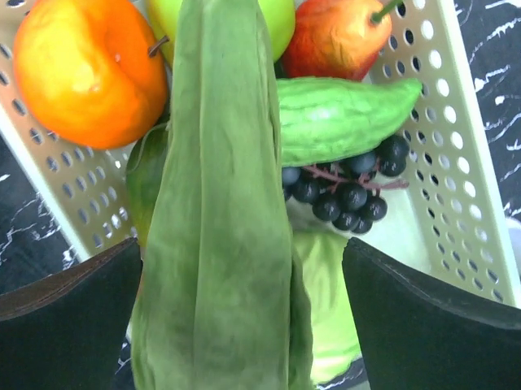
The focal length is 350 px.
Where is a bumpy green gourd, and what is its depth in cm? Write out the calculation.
Location: (340, 118)
Edges: (348, 80), (353, 156)
Apparent span = √((353 − 348)² + (156 − 80)²) = 76 px
Real span ≈ 3.9 cm
Depth = focal length × real span / apparent span = 350 × 3.9 / 76 = 18.0 cm
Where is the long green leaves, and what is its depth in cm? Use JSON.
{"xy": [225, 220], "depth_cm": 12.1}
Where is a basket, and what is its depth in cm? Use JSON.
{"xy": [462, 162], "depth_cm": 19.5}
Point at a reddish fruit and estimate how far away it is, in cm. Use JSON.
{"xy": [334, 36], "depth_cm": 17.3}
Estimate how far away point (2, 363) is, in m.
0.06
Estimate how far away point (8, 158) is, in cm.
24.1
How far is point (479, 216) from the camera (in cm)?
20.4
